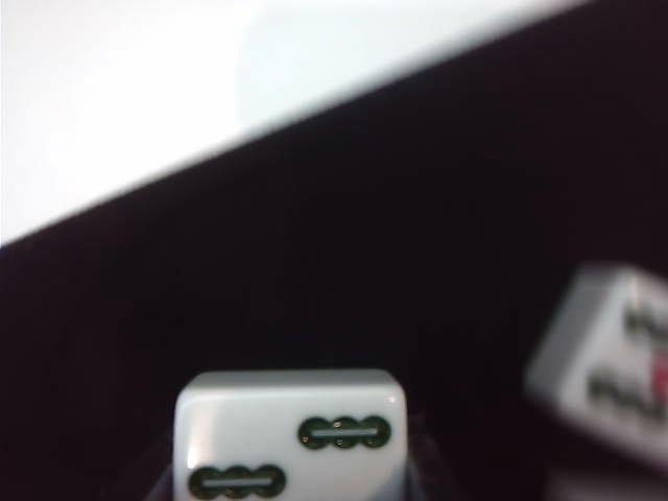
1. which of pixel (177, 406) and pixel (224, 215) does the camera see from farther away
pixel (224, 215)
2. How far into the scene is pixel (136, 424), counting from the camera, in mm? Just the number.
115
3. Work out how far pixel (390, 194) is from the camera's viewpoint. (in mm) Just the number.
113
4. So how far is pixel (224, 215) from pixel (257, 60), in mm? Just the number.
39
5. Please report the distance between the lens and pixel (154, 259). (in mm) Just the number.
114
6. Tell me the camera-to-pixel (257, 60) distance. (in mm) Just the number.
115
